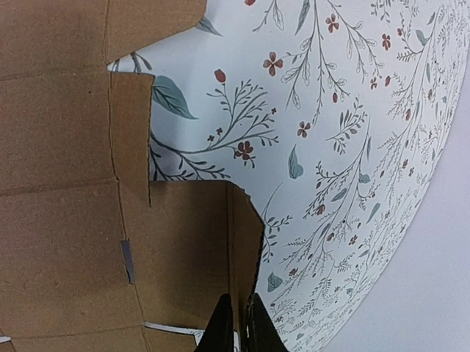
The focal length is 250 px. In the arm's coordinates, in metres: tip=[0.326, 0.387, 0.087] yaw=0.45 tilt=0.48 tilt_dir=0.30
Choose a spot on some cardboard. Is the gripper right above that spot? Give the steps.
Cardboard: pixel (108, 252)
Going straight down, the gripper lands at: (184, 213)
Offset right in the picture ≈ -0.053 m
Offset up in the picture ≈ -0.013 m
Picture right, in the arm's axes = (cos(yaw), sin(yaw)) = (cos(0.45), sin(0.45)) = (0.900, 0.435)
Picture up, in the arm's axes = (-sin(yaw), cos(yaw)) = (-0.435, 0.900)
Move = offset right × picture right + offset up × picture up = -0.053 × (0.900, 0.435) + (-0.013) × (-0.435, 0.900) = (-0.042, -0.035) m
Goal = tip + move = (0.326, 0.387) + (-0.042, -0.035) = (0.284, 0.352) m
Length of the move = √((-0.042)² + (-0.035)²) = 0.055 m
Lined up (within 0.02 m)? 0.055 ≥ 0.02, so no
